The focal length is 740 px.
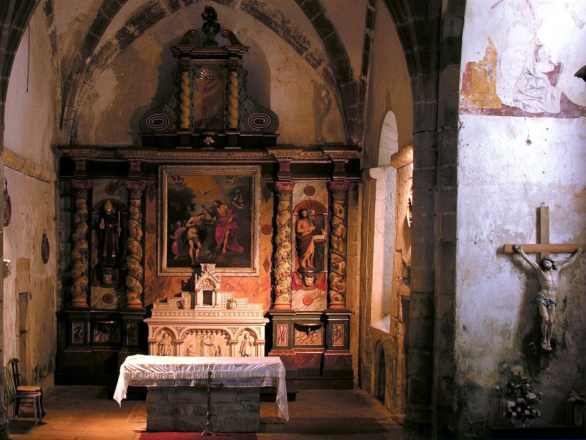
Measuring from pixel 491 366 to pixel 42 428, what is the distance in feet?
19.5

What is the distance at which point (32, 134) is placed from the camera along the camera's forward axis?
38.9 ft

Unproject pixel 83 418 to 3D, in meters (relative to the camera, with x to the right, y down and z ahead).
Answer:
(-3.02, 2.86, 10.65)

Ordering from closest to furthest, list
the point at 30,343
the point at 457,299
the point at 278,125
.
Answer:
the point at 457,299 → the point at 30,343 → the point at 278,125

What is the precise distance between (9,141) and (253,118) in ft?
14.9

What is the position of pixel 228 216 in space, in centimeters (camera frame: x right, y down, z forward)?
(-117, -7, 1347)

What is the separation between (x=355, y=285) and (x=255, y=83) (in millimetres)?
4206

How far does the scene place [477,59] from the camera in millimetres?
9036

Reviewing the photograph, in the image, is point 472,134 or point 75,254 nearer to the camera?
point 472,134

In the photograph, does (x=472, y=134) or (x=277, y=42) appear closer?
(x=472, y=134)

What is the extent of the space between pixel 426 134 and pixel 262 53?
222 inches

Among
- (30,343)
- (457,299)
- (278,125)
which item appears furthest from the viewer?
(278,125)

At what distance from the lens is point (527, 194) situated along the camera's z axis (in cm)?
906

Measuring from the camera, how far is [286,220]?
1336cm

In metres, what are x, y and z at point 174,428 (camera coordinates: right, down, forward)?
(-1.57, 2.78, 9.87)

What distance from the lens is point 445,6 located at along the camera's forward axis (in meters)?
9.04

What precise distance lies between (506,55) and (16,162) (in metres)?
6.94

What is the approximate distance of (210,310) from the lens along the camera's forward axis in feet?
42.4

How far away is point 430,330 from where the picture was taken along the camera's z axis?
908cm

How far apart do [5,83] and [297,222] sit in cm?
593

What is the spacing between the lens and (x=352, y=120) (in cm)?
1365

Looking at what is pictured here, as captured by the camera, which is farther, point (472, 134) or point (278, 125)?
point (278, 125)

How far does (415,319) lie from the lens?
9.14 meters
